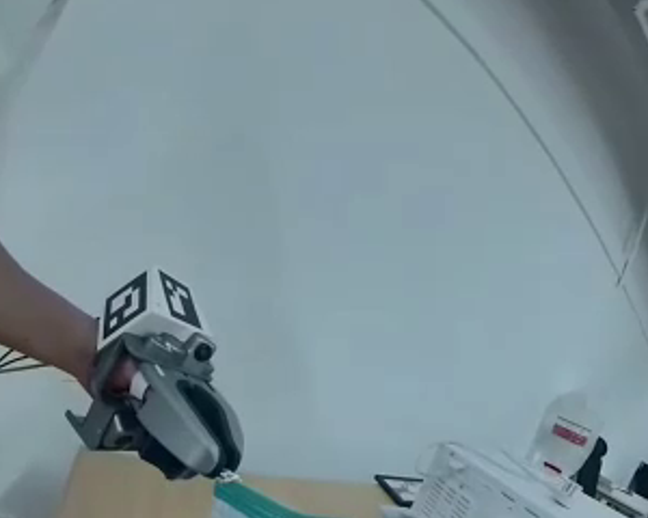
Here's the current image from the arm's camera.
how far away is the point at (316, 378) from the camera in this shot
Give it in meters. Tell me briefly. -> Roughly 0.858 m.
how far away is the point at (271, 273) from the camera in this shot
Give it in meters. Tell me briefly. -> Roughly 0.824 m.
how far away is the point at (487, 307) from the camera in this shot
Give it in meters. Tell me briefly. -> Roughly 1.094 m.
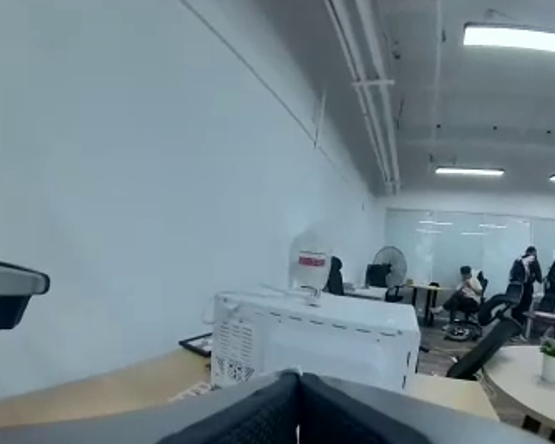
how far away is the point at (432, 416) from the camera in this shot
Give it in meters. Tell me briefly. -> Roughly 0.054 m.
how far away is the point at (98, 313) from the camera in this shot
Give it in meters. Tell me briefly. -> Roughly 0.685 m.
how far away is the point at (208, 113) from the camera in this shot
Give it in meters. Tell me briefly. -> Roughly 1.121 m.
